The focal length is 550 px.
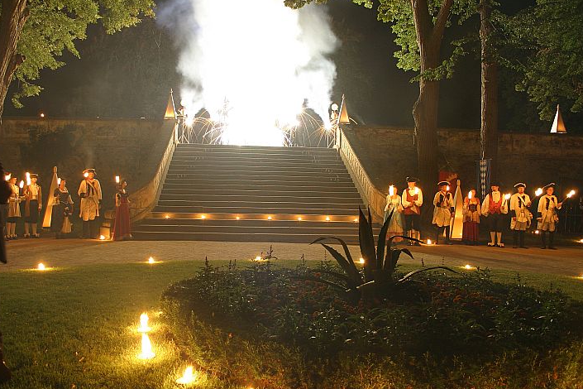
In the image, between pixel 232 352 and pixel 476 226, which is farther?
pixel 476 226

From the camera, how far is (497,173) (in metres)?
25.6

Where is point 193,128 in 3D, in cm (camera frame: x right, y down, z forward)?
(-658, -443, 3717)

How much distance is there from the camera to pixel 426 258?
43.6ft

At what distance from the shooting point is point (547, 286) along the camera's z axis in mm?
9563

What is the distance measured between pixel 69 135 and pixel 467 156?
18.5 meters

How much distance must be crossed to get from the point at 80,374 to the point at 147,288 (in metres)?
3.87

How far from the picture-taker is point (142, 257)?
12.7 meters

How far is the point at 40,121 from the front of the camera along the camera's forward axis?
25060 millimetres

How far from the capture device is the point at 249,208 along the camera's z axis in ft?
65.7

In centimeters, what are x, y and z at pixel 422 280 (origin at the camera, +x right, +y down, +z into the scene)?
(158, 104, 676)

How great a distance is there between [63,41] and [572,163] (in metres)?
23.4

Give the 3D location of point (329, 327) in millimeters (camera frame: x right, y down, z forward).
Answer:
(317, 1111, 4636)

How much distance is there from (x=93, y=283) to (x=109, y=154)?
17.2 metres

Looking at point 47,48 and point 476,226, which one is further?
point 47,48

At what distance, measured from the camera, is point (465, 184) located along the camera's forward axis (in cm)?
2576

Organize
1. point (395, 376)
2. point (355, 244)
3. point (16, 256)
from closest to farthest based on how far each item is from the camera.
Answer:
point (395, 376)
point (16, 256)
point (355, 244)

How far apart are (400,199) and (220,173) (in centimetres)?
833

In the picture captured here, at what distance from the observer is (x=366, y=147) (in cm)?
2626

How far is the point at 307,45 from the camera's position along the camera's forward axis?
38694mm

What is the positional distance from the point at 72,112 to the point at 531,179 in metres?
27.5

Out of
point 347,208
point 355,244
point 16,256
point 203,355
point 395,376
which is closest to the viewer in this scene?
point 395,376

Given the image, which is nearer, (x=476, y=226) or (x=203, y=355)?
(x=203, y=355)
